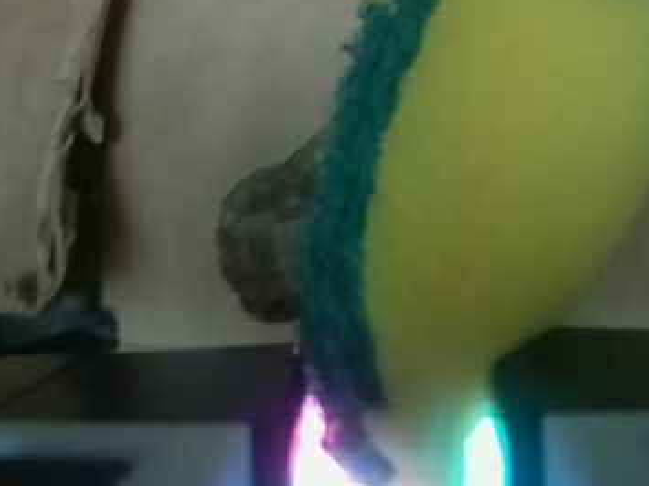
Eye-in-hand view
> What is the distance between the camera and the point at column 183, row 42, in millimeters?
approximately 114 mm
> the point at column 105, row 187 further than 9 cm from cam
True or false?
true
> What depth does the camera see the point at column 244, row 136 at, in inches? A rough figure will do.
approximately 5 in
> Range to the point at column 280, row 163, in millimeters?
approximately 121 mm
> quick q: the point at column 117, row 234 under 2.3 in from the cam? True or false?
false
